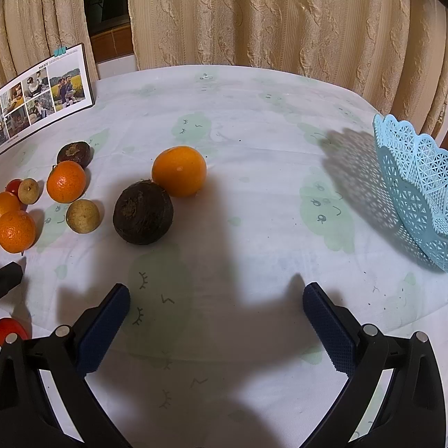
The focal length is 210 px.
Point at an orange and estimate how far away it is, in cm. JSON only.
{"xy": [179, 169], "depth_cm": 13.0}
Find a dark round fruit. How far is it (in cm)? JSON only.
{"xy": [142, 216], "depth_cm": 11.7}
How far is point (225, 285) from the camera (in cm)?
11.7
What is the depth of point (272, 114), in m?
0.242
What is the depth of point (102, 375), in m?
0.084
